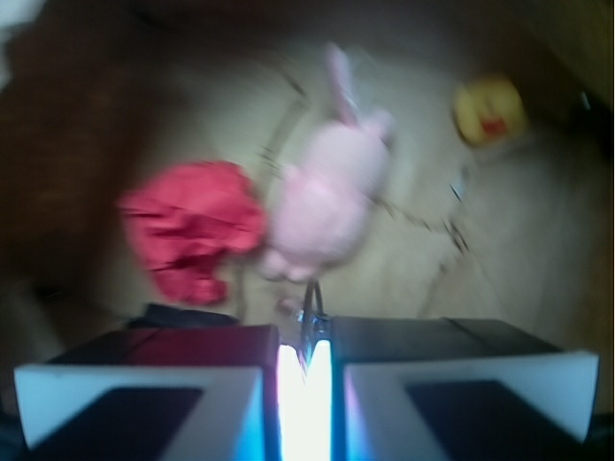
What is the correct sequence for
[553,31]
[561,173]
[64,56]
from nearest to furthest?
[553,31]
[64,56]
[561,173]

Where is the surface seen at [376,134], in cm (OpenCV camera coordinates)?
(3.5, -4.2, 13.2)

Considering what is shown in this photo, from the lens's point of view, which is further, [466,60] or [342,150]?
[466,60]

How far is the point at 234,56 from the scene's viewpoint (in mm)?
167

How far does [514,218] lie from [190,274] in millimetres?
160

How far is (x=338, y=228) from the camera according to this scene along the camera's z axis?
12.9cm

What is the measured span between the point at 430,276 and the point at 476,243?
29 mm

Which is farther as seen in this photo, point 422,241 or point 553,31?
point 422,241

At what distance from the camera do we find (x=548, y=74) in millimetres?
142

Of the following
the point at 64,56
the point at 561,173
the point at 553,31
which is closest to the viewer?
the point at 553,31

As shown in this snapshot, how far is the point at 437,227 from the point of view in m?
0.161

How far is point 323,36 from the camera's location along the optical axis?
16.1cm

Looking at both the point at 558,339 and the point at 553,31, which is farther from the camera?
the point at 558,339

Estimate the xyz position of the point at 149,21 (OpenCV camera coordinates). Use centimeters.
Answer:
(-7.6, -11.4, 16.0)

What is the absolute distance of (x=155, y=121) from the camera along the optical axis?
16.8cm

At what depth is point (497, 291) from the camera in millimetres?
158

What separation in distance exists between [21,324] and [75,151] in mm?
97

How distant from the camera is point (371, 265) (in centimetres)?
16.4

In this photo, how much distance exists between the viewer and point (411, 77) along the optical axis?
162mm

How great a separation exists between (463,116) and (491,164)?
2.9 centimetres

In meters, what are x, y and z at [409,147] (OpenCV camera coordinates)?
(0.061, -0.046, 0.163)

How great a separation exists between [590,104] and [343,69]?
0.416 feet

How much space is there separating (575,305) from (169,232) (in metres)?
0.189
